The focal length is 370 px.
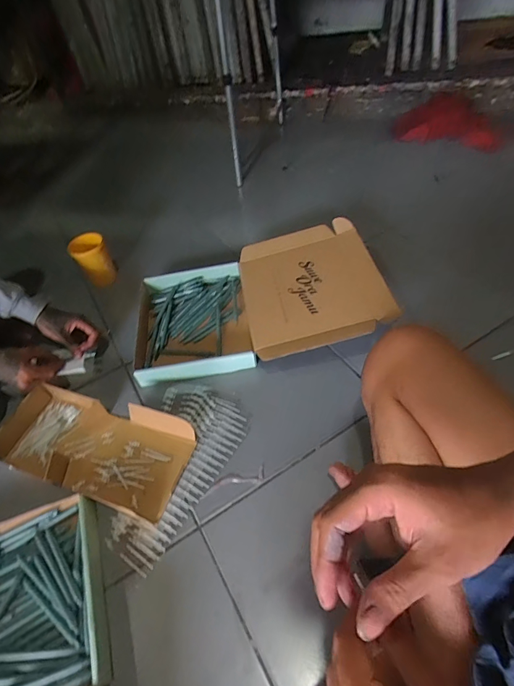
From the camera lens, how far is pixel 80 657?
48.3 centimetres

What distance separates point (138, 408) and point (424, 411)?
0.515 meters

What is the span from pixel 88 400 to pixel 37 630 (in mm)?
367

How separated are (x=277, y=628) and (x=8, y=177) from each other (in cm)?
141.9

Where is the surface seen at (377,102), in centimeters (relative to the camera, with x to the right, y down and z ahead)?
(43.4, -86.5, 132.8)

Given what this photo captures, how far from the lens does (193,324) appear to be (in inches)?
34.58

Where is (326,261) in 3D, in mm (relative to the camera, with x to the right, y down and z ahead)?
(160, -187, 852)

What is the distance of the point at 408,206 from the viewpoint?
4.188ft

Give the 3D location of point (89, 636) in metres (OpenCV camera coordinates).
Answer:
(-0.224, 0.393, 0.494)

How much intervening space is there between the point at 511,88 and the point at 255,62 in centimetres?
94.8

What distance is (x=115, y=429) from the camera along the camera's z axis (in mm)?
726

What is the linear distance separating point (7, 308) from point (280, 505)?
0.669 m

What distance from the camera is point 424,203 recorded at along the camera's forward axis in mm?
1248

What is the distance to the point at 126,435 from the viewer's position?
71.8 cm

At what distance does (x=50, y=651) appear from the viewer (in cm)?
49.1

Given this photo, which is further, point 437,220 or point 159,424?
point 437,220

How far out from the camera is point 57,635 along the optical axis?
0.503 meters

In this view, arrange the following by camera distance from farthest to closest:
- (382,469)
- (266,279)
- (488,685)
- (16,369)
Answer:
(266,279), (16,369), (488,685), (382,469)

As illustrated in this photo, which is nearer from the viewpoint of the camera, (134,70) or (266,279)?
(266,279)

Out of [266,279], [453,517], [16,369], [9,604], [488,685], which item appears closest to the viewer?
[453,517]

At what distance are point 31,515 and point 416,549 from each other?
616 millimetres

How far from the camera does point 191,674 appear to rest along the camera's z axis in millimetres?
494

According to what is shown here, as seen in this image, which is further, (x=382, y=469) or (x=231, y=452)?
(x=231, y=452)
